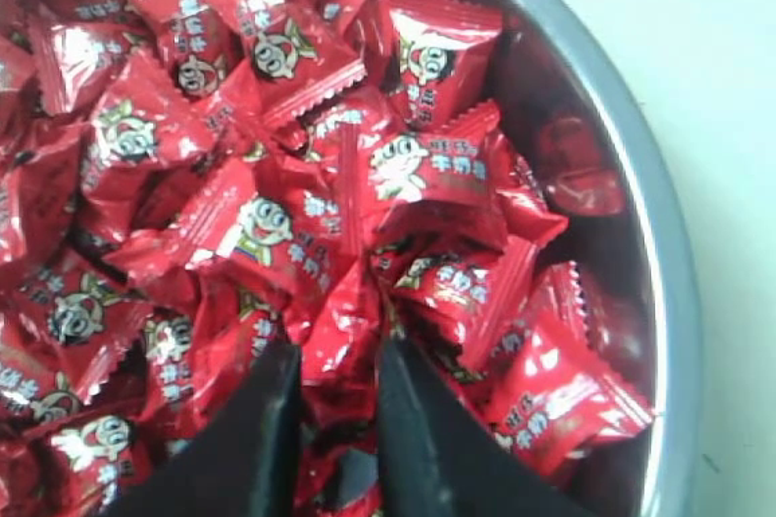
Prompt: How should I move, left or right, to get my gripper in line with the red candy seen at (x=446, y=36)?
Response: right

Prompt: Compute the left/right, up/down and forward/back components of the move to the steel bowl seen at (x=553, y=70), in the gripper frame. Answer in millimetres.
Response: right by 48 mm; up by 49 mm; forward by 47 mm

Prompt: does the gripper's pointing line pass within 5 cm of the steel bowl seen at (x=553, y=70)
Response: no

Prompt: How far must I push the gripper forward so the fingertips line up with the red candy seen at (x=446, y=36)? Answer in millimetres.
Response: 63 mm

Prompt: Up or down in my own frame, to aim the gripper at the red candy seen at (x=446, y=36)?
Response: up

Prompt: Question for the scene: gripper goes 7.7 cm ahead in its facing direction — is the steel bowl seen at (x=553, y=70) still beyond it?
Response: no

